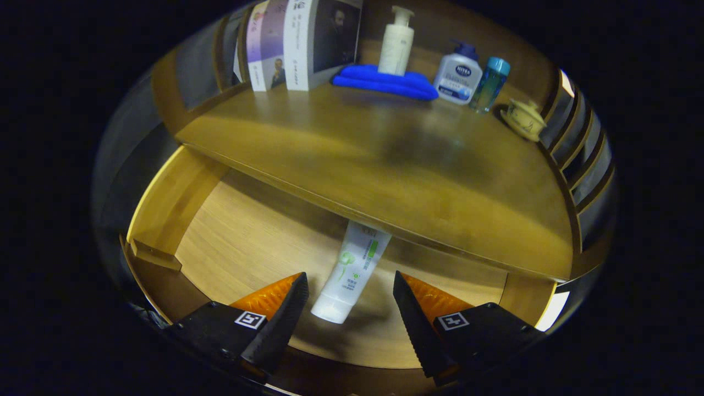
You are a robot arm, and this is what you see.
Operator: Which has more distance from the camera: the point at (212, 254) or the point at (302, 336)?
Robot: the point at (212, 254)
Operator: the depth at the point at (355, 102)?
Robot: 16.3 centimetres
Operator: I want to know how far the point at (228, 185) is from the camera.
Robot: 23.2 centimetres
Operator: Length of the straight line joining the point at (212, 254) and the point at (228, 185)?
Robot: 12.6 centimetres
Operator: the camera and the point at (378, 186) less than 7 centimetres apart?
Robot: no
Operator: What is the depth value of the point at (456, 240)?
Robot: 9.1 centimetres
Operator: Estimate the camera's range to the point at (300, 194).
Robot: 10.5 centimetres
